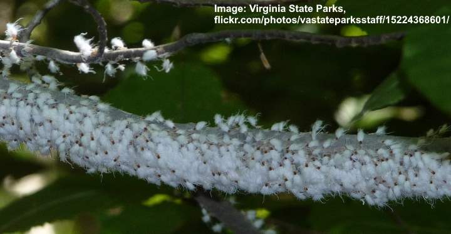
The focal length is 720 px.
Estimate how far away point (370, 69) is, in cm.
44.3
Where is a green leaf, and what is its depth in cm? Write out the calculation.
Pixel: (174, 93)
Edge pixels: (106, 93), (244, 107)
Size in the image = sqrt((244 - 106)**2 + (107 - 93)**2) = 139 px
Real size ~ 7.1 cm
Depth = focal length * real size / size in the image = 720 * 7.1 / 139 = 36.8 cm
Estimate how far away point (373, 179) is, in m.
0.262
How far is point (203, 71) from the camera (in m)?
0.379
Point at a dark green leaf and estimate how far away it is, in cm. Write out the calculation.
Pixel: (385, 95)
Edge pixels: (354, 118), (402, 83)
Size in the image = sqrt((402 - 354)**2 + (118 - 83)**2) = 59 px
Real size ~ 2.3 cm
Depth = focal length * real size / size in the image = 720 * 2.3 / 59 = 28.1 cm
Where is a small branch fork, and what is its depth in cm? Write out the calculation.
Pixel: (200, 39)
Edge pixels: (0, 48), (404, 36)
Size in the image = sqrt((404 - 0)**2 + (48 - 36)**2) = 404 px
Real size ~ 15.5 cm
Depth = focal length * real size / size in the image = 720 * 15.5 / 404 = 27.6 cm
